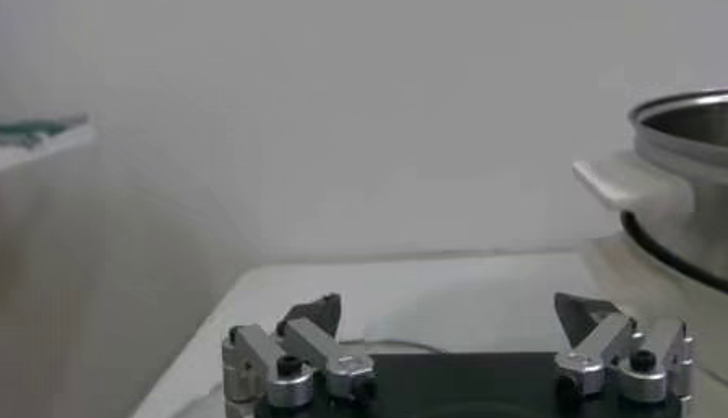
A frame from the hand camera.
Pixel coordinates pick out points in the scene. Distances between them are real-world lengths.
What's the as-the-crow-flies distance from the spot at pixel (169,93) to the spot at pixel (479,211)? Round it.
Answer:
I get 16 inches.
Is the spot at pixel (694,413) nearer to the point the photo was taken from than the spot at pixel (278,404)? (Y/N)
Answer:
N
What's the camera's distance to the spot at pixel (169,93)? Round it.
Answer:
26 inches from the camera.
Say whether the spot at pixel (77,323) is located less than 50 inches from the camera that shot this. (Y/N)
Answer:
Y
